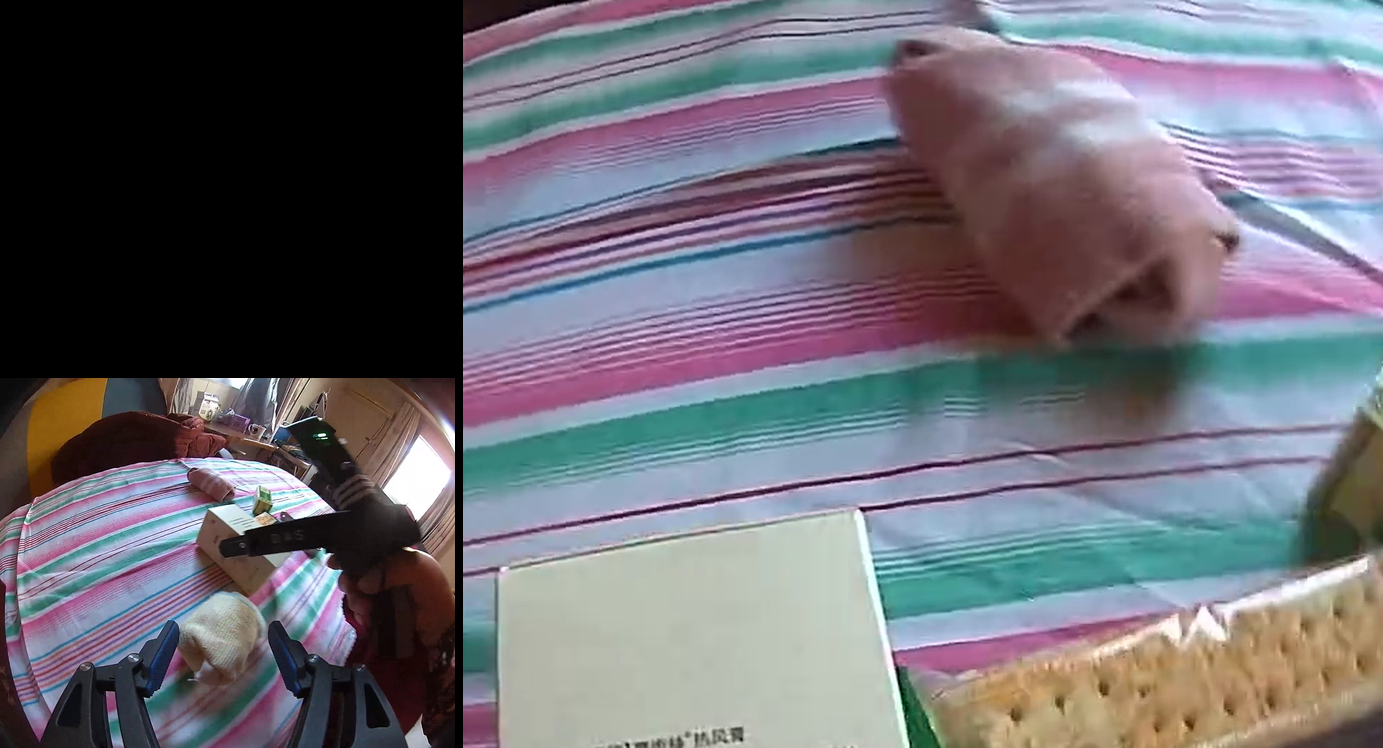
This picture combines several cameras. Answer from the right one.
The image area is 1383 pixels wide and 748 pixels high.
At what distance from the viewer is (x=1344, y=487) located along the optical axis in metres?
0.17

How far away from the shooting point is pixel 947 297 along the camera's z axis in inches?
8.14

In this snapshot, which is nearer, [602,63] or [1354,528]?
[1354,528]

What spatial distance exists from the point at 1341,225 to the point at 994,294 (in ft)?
0.36

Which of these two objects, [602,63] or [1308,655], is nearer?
[1308,655]

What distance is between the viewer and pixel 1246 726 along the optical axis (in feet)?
0.42

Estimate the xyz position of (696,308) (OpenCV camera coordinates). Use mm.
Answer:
(-53, -17, 205)

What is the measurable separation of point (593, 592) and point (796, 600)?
0.03 m

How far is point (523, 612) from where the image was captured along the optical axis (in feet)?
0.33

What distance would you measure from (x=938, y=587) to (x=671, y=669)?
73mm

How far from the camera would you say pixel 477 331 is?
0.20 m

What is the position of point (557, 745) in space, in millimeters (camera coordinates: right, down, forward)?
(-42, 42, 89)

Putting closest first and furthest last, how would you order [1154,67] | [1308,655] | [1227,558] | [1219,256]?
[1308,655], [1227,558], [1219,256], [1154,67]

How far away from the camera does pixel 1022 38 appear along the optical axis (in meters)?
0.27

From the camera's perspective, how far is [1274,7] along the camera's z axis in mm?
310

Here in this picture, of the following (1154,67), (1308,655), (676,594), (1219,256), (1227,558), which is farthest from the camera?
(1154,67)

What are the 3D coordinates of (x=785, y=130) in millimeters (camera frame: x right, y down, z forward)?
(-36, -72, 247)

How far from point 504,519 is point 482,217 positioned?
0.11 m

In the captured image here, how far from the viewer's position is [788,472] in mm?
177

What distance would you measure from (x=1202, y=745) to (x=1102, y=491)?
0.06 meters

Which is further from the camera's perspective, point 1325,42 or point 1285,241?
point 1325,42

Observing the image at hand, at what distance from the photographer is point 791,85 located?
0.858 feet

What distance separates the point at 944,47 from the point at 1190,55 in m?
0.11
